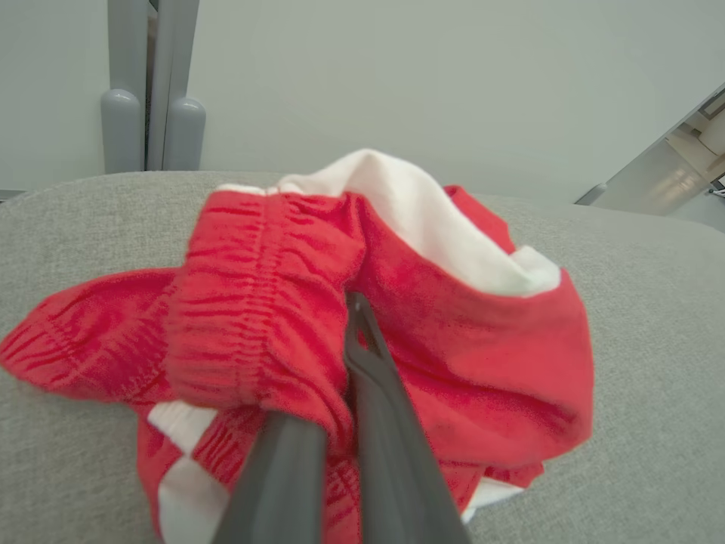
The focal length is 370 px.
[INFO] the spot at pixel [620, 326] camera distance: 277 mm
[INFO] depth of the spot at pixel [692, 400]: 261 mm
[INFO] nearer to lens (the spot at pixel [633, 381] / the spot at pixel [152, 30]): the spot at pixel [633, 381]
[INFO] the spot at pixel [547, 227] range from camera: 334 mm
